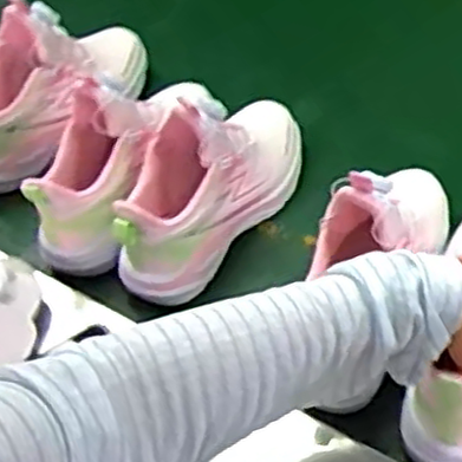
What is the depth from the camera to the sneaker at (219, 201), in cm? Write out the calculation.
Edges: (264, 100), (148, 302)
Real size parallel to the image plane ≈ 21.3 cm
Apparent size = √((264 − 148)² + (302 − 100)²) = 233 px
Focal length ≈ 830 px
Distance from the camera = focal length × real size ÷ apparent size = 830 × 21.3 ÷ 233 = 75.9 cm
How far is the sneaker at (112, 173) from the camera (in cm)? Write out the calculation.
Edges: (186, 82), (76, 276)
Real size parallel to the image plane ≈ 20.6 cm
Apparent size = √((186 − 76)² + (276 − 82)²) = 223 px
Distance from the camera = focal length × real size ÷ apparent size = 830 × 20.6 ÷ 223 = 76.7 cm
